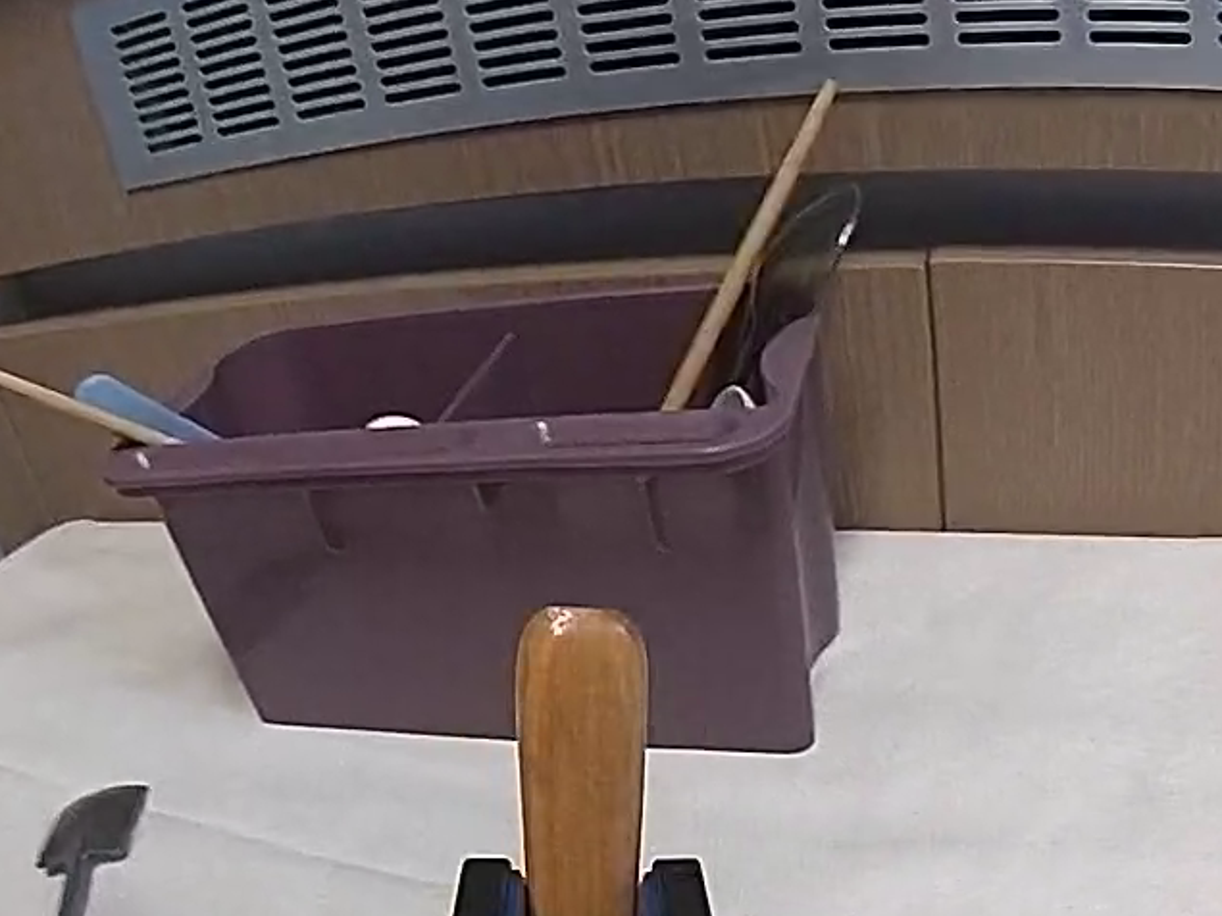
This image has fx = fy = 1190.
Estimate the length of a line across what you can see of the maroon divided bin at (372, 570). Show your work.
Physical size ~ 12.7 cm
Edge pixels: (471, 306), (471, 734)
Size in the image = 734 - 306 = 428 px
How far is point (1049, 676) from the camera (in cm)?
31.2
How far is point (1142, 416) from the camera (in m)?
0.34
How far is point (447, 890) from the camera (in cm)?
29.8
